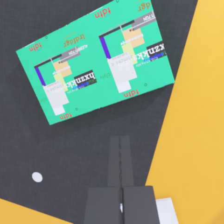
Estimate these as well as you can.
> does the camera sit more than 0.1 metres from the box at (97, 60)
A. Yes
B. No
A.
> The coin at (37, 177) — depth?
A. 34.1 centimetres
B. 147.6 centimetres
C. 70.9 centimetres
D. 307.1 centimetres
A.
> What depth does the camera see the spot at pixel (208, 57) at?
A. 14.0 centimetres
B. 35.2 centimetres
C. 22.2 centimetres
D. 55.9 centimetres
C.
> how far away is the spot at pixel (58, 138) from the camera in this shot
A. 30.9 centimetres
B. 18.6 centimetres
A.
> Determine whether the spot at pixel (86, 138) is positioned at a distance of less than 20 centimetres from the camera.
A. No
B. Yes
A.
